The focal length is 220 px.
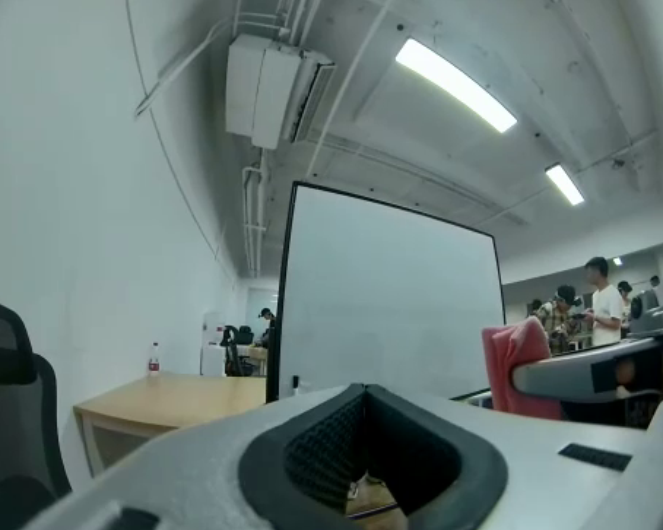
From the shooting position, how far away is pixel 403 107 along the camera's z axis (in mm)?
2118

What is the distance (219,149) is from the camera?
2452 mm

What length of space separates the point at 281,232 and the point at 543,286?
624.6 cm

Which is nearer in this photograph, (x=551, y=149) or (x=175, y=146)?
(x=175, y=146)

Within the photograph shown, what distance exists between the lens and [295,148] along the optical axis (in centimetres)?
302.8

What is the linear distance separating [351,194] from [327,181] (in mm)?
3139

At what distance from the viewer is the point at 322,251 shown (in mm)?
848

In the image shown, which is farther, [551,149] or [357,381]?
[551,149]

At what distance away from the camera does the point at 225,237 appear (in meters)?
3.72

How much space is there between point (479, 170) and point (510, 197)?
3.501ft

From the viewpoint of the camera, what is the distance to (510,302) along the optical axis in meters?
3.97

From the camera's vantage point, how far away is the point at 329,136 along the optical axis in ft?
8.54

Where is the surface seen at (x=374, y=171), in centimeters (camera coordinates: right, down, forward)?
(68.3, -156.0, 346.8)

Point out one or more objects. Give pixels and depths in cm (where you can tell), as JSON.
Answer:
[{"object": "whiteboard", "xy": [390, 301], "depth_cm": 86.4}, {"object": "wooden desk", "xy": [171, 412]}]

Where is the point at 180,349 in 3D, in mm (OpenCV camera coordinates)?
(-1475, 786, 1872)

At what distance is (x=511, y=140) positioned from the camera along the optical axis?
212.9cm

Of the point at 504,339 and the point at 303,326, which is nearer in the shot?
the point at 504,339

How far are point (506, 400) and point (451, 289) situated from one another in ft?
3.18
